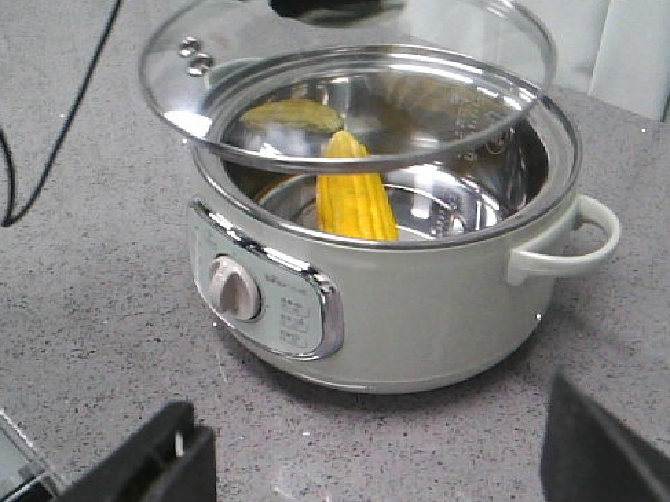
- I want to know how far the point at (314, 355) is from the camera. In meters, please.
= 0.378
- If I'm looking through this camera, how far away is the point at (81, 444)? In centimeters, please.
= 40.5
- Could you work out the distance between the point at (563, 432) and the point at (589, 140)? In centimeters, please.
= 62.6
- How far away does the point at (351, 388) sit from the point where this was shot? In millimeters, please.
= 400
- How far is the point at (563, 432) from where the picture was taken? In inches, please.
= 4.0
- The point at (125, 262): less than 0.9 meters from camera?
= Yes
